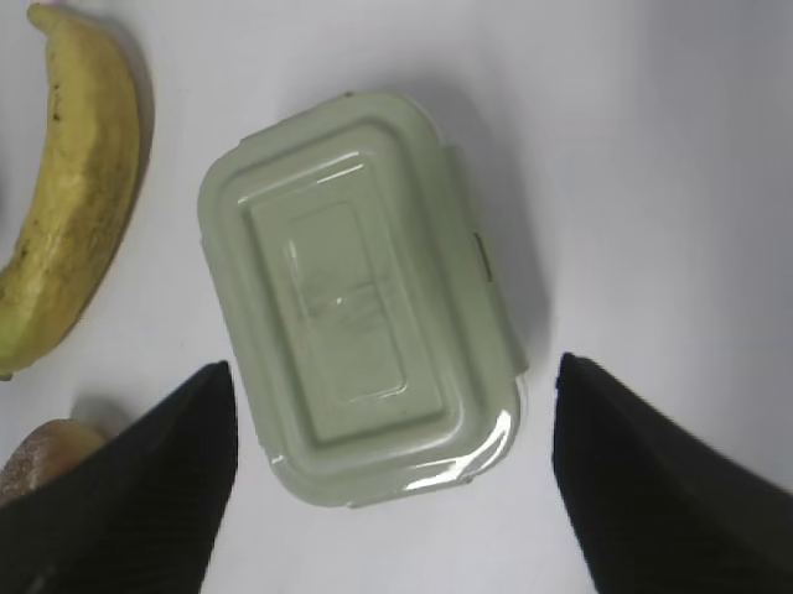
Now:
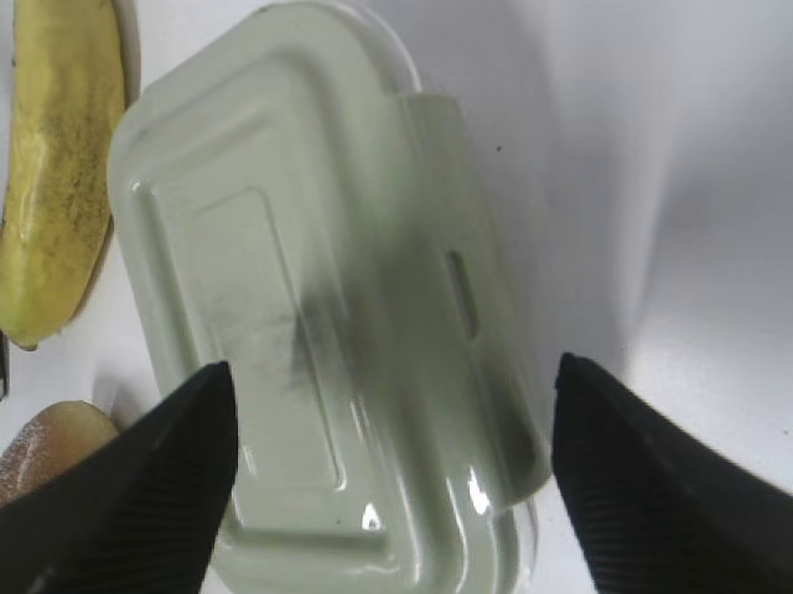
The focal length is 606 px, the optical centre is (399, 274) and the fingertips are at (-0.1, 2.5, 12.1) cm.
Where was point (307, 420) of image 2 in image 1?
[380, 348]
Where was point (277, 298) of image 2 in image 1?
[359, 272]
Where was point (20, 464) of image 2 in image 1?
[27, 475]
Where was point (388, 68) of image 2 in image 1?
[434, 130]
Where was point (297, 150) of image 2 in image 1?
[383, 177]
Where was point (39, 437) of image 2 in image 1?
[43, 449]
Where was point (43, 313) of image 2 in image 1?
[43, 337]
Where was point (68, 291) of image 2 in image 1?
[66, 317]
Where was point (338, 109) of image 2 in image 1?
[411, 153]
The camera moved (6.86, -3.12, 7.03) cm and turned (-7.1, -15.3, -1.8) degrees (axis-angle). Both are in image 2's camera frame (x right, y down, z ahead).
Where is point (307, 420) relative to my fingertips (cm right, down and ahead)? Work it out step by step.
Match in image 1: (380, 348)
Lens distortion: small
With the camera's turn undone = (380, 348) rotated by (7.1, 15.3, 1.8) degrees = (543, 275)
Parallax in x = 543 - 307 = 236 px
Pixels from centre = 543 - 399 = 144 px
Depth = (focal length * move right - pixels from centre * move ahead) / parallax = (606 * 6.86 - 144 * 7.03) / 236 = (4157.16 - 1012.32) / 236 = 3144.84 / 236 = 13.3 cm
Right of the camera = (x - centre x) * depth / focal length = (307 - 399) * 13.3 / 606 = -2.0 cm
Down from the camera = (y - centre y) * depth / focal length = (420 - 274) * 13.3 / 606 = 3.2 cm
From the fingertips = (right, down, depth) - fingertips = (-2.0, 3.2, 13.3) - (-0.1, 2.5, 12.1) = (-1.9, 0.7, 1.2) cm
Would closing now pinch that exact spot? maybe
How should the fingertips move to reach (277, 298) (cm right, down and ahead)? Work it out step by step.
Match in image 1: (359, 272)
Lens distortion: small
With the camera's turn undone = (359, 272) rotated by (7.1, 15.3, 1.8) degrees = (524, 197)
Parallax in x = 524 - 277 = 247 px
Pixels from centre = 524 - 399 = 125 px
Depth = (focal length * move right - pixels from centre * move ahead) / parallax = (606 * 6.86 - 125 * 7.03) / 247 = (4157.16 - 878.75) / 247 = 3278.41 / 247 = 13.3 cm
Right of the camera = (x - centre x) * depth / focal length = (277 - 399) * 13.3 / 606 = -2.7 cm
Down from the camera = (y - centre y) * depth / focal length = (298 - 274) * 13.3 / 606 = 0.5 cm
From the fingertips = (right, down, depth) - fingertips = (-2.7, 0.5, 13.3) - (-0.1, 2.5, 12.1) = (-2.6, -2.0, 1.2) cm
Would closing now pinch that exact spot? no
